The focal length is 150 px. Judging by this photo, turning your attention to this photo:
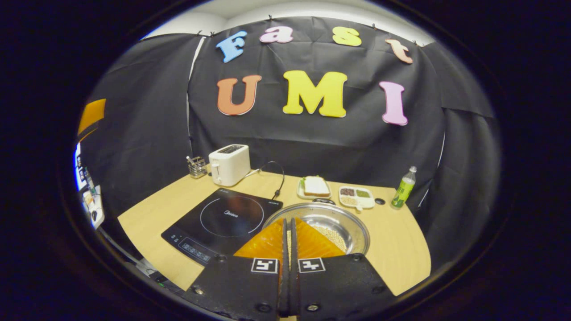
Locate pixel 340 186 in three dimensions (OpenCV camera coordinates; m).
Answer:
(0.259, 0.123, 0.653)

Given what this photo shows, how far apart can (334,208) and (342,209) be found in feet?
0.084

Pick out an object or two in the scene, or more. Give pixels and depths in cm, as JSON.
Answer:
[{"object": "round stainless-steel pot", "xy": [332, 223], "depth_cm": 39.6}, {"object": "flat black induction cooktop", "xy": [222, 218], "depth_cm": 36.4}]

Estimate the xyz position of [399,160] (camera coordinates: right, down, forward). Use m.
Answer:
(0.681, -0.021, 0.672)

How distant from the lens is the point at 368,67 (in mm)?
548

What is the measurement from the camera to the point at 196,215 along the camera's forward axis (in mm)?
351

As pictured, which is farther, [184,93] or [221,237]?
[184,93]

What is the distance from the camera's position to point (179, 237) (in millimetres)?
250

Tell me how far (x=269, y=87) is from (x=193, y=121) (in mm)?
574

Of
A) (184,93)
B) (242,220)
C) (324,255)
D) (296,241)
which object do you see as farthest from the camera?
(184,93)

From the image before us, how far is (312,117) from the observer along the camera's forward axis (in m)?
0.747

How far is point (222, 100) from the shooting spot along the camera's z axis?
0.756 metres

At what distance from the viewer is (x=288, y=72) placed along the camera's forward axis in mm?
674

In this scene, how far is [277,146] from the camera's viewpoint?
0.829 metres

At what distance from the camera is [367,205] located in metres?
0.488

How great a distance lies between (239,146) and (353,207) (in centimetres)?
63.3

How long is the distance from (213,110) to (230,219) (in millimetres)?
767
